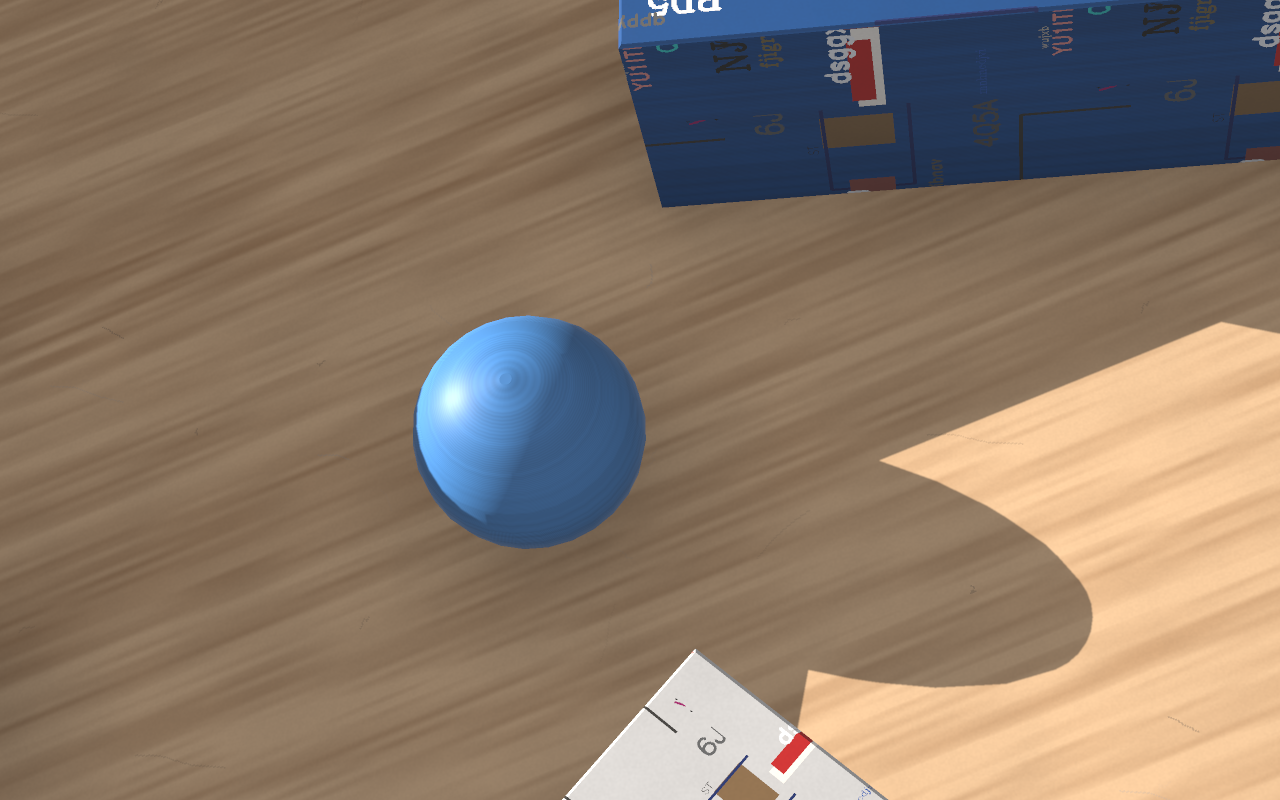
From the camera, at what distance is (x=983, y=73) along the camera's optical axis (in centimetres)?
55.0

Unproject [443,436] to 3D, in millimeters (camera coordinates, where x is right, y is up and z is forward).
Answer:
(-46, -9, 529)

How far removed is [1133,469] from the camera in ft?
1.81

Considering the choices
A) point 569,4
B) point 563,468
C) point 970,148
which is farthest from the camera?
point 569,4

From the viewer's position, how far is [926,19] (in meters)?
0.53

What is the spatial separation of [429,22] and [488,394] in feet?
0.54

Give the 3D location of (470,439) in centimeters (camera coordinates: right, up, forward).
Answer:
(-3.9, -0.9, 52.5)

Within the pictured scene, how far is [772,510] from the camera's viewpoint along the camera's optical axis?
0.56 meters

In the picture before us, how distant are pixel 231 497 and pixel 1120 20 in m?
0.25

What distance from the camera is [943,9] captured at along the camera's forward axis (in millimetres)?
531

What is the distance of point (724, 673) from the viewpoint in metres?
0.47

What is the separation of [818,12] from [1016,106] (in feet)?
0.20

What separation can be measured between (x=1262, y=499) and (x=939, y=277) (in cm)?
10.0

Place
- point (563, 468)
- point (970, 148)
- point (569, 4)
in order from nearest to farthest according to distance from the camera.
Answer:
point (563, 468) → point (970, 148) → point (569, 4)

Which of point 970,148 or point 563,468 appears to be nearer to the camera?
point 563,468

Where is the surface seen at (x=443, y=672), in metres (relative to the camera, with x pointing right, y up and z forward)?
(-0.048, -0.067, 0.556)

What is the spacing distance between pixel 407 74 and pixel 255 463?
12.4 cm

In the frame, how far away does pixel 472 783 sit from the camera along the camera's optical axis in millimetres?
542

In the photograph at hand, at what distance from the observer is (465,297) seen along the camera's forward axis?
0.60 metres

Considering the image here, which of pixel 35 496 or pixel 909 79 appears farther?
pixel 35 496

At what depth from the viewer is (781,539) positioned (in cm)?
55.8

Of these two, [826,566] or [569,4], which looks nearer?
[826,566]

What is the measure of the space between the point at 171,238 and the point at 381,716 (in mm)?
158
